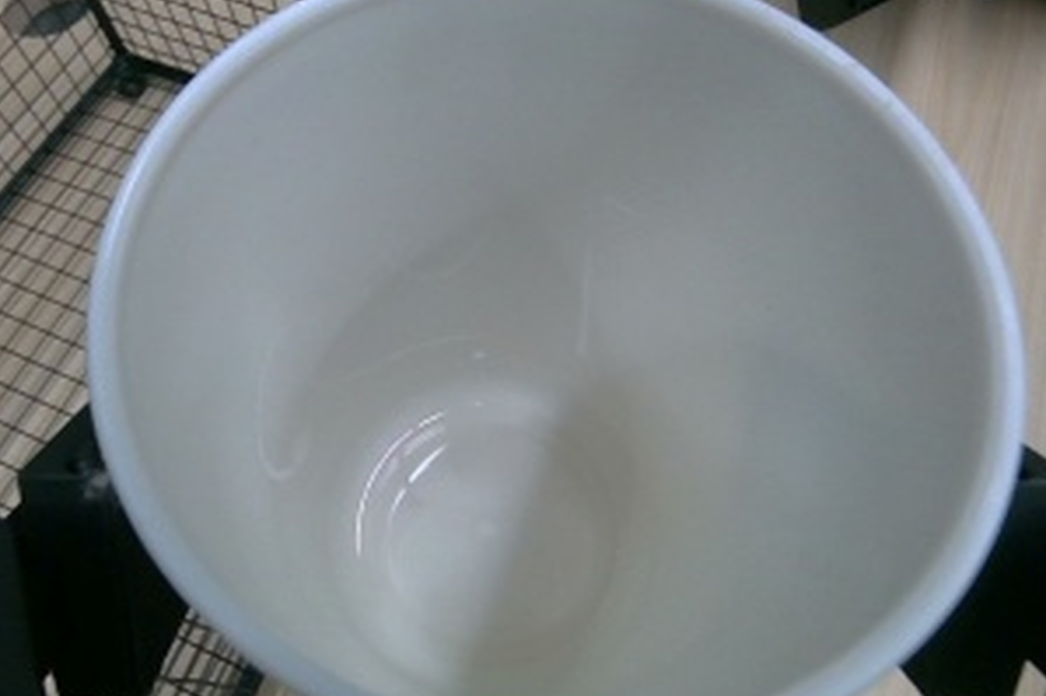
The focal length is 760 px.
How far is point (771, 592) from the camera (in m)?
0.063
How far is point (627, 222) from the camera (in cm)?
8.3
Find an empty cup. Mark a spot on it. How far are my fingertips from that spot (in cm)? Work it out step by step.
Where the fingertips would meet: pixel (498, 372), depth ≈ 11.4 cm
Empty cup: pixel (568, 337), depth ≈ 10.1 cm
Ahead = object depth - fingertip depth = 10.1 - 11.4 = -1.3 cm
Right of the fingertips ≈ 0.8 cm
Down from the fingertips ≈ -0.5 cm
Total distance = √(ahead² + right² + down²) = √((-1.3)² + 0.8² + (-0.5)²) = 1.6 cm
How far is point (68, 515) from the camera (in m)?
0.068
